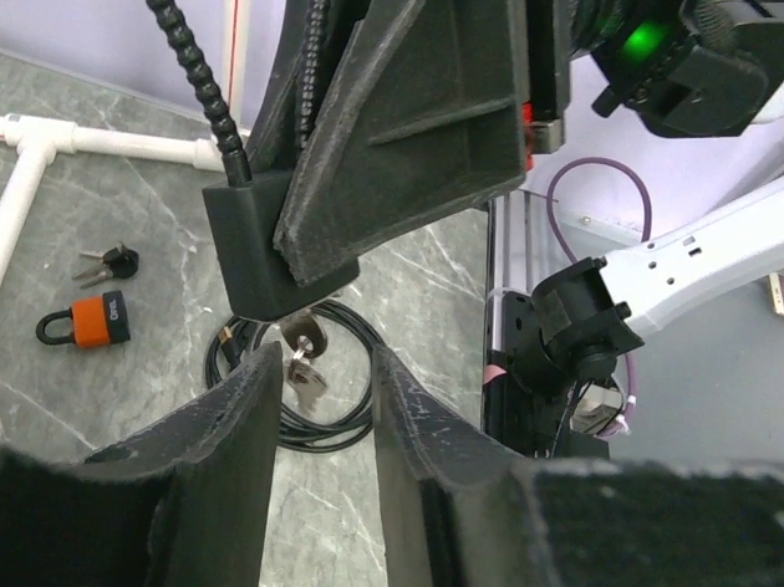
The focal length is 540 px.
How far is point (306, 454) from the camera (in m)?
0.454
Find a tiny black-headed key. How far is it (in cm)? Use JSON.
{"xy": [118, 263], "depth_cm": 50.7}
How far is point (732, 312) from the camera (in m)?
0.694
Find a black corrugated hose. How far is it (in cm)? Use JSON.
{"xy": [177, 30], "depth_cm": 10.3}
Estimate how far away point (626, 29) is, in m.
0.224
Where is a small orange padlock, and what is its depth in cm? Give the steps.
Location: (96, 314)
Endpoints: (37, 330), (128, 315)
Span in the image = √((128 − 37)² + (330 − 315)²) = 92 px
Physical span ≈ 7.7 cm
Distance from the camera = focal length × physical span / span in the image = 540 × 7.7 / 92 = 45.2 cm
